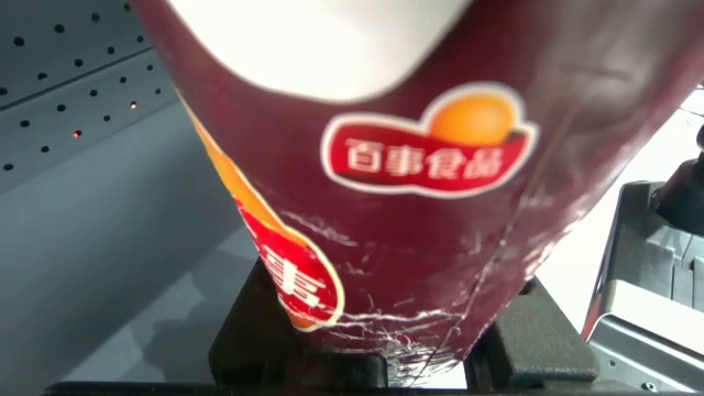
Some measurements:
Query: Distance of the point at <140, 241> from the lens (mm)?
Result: About 245 mm.
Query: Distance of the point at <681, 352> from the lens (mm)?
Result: About 322 mm.
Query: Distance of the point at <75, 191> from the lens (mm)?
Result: About 264 mm.
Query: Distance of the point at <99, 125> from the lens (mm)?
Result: About 295 mm.
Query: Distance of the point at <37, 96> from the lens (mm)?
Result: About 251 mm.
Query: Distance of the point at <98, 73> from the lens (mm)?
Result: About 276 mm.
